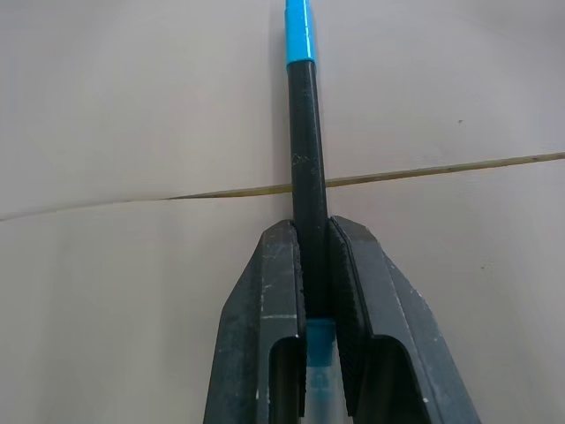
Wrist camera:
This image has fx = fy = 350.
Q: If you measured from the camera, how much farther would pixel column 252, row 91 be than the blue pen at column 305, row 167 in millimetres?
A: ~25 millimeters
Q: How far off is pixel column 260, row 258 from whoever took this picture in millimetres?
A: ~74 millimeters
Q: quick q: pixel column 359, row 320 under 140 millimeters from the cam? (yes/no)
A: Yes
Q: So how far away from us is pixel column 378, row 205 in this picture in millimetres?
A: ~105 millimeters
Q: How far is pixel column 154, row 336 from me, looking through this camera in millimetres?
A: ~97 millimeters
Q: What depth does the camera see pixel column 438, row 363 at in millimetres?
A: ~56 millimeters
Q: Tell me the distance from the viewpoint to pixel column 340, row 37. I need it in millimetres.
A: ~127 millimeters
